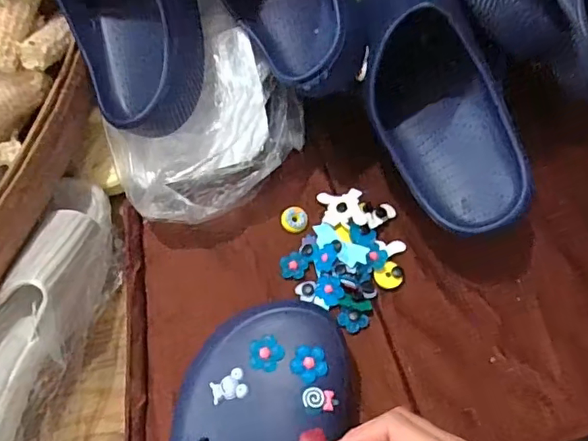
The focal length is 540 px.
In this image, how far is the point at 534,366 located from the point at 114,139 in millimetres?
401

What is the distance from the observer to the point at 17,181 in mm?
399

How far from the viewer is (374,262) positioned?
46.6 cm

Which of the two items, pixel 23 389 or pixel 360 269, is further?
pixel 360 269

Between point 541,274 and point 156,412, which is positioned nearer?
point 156,412

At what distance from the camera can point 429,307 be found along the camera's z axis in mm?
457

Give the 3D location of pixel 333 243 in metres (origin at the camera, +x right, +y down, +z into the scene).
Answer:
(0.035, 0.020, 0.470)

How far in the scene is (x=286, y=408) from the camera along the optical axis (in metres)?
0.353

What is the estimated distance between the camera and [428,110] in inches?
18.02

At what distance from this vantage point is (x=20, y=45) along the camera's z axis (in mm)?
431

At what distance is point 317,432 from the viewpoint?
0.341 metres

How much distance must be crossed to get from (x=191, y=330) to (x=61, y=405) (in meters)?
0.115

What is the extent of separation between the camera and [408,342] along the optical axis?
17.50 inches

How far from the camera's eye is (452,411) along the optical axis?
0.415m

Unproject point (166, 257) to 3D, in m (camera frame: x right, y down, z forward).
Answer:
(-0.116, 0.034, 0.488)

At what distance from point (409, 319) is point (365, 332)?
0.040m

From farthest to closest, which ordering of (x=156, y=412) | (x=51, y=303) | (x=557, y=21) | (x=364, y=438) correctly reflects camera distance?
(x=557, y=21) > (x=156, y=412) > (x=51, y=303) > (x=364, y=438)

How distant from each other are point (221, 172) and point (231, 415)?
203mm

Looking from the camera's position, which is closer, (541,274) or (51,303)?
(51,303)

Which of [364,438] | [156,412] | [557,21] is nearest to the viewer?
[364,438]

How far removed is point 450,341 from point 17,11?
444 millimetres

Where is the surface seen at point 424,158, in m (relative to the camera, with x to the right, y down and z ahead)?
(0.111, -0.053, 0.455)

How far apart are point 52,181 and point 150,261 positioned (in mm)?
108
